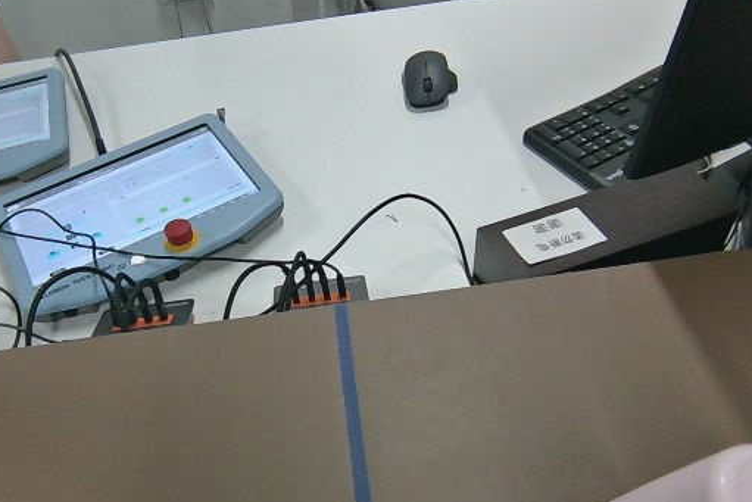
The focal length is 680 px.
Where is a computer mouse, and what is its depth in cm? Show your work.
Pixel: (428, 80)
Opposite edges: (404, 84), (454, 73)
Span in the image = √((454 − 404)² + (84 − 73)²) = 51 px
Physical span ≈ 6.7 cm
Depth = focal length × physical span ÷ span in the image = 680 × 6.7 ÷ 51 = 89.3 cm
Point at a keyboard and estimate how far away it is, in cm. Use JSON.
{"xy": [586, 142], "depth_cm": 78.6}
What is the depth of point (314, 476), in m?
0.450
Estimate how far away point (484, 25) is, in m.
1.012
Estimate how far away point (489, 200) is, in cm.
76.1
